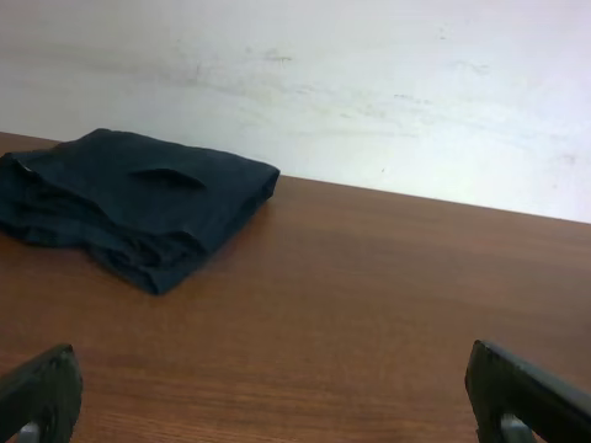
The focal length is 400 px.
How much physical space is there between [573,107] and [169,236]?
56.6cm

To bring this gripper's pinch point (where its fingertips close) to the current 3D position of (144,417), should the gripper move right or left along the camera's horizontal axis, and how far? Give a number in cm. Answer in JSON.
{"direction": "left", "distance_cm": 9.2}

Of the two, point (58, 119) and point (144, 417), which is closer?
point (144, 417)

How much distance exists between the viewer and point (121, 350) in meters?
0.292

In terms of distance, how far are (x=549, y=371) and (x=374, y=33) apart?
431 mm

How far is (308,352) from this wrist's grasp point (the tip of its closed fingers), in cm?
24.0

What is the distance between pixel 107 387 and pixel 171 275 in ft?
0.377

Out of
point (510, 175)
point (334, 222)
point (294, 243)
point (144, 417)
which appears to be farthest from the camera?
point (510, 175)

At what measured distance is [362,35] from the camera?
53.0 centimetres

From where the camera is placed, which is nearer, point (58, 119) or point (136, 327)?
point (136, 327)

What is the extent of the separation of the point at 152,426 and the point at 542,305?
1.314ft

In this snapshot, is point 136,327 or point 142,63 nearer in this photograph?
point 136,327

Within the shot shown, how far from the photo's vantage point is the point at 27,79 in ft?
1.866

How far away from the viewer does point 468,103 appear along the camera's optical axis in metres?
0.568

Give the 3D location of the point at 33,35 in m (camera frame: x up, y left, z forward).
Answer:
(0.262, 0.367, 0.540)

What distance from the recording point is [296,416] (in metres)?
0.272

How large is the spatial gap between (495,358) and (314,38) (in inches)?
20.62

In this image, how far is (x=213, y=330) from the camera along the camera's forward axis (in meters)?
0.327

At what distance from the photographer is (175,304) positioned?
0.345m

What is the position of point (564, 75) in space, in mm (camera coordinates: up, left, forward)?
(196, -360, 547)

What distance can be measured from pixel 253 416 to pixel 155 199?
250mm

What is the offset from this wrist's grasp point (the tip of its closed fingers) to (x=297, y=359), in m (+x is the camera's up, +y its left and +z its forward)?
(-0.075, -0.006, 0.220)

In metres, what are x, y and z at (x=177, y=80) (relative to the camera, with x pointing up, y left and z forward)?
(0.202, 0.169, 0.564)

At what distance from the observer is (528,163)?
60.7 cm

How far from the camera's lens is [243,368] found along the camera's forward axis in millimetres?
298

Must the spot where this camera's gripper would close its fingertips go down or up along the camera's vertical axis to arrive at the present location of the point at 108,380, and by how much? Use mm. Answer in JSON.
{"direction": "down", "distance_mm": 76}

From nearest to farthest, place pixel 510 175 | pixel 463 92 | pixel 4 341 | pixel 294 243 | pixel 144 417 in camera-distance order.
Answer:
pixel 144 417
pixel 4 341
pixel 294 243
pixel 463 92
pixel 510 175
